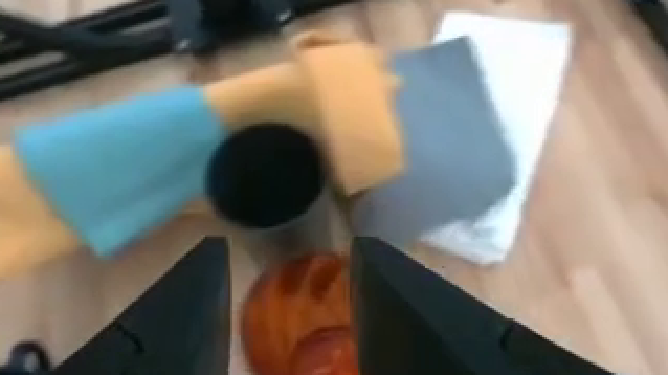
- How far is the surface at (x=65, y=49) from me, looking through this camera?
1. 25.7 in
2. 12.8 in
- 1
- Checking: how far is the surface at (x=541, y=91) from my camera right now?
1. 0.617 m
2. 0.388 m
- 1
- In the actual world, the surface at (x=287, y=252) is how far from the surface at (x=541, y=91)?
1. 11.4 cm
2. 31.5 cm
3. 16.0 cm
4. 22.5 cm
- 2
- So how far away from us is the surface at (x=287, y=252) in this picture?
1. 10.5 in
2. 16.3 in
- 2
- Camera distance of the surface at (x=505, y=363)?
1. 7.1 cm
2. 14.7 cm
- 1
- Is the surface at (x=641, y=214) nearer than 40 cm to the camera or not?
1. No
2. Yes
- 1
